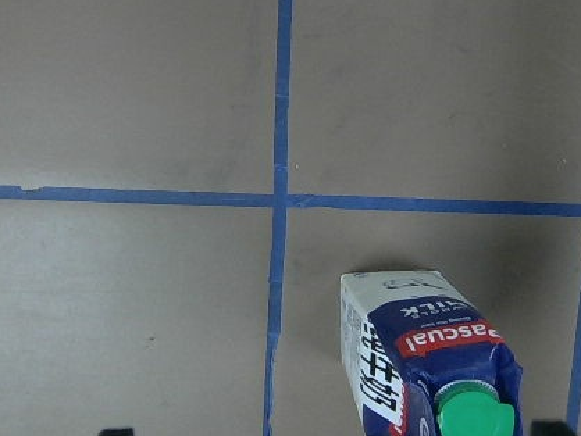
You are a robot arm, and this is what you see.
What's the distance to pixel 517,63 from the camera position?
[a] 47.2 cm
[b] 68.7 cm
[a]
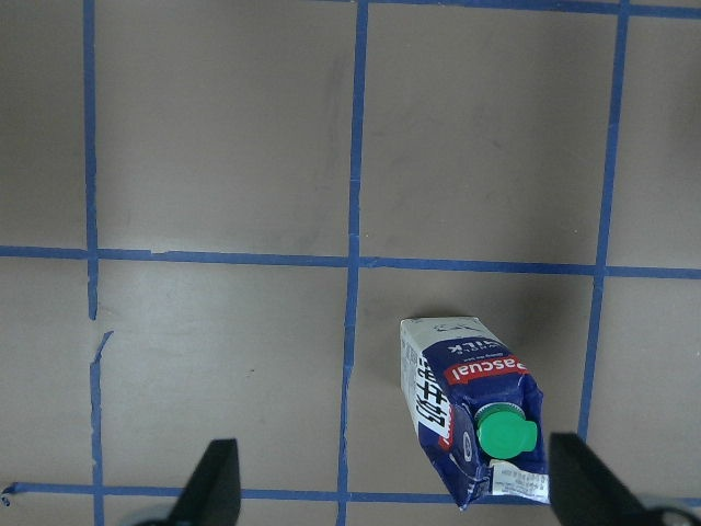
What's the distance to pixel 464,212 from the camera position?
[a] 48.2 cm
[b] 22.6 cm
[a]
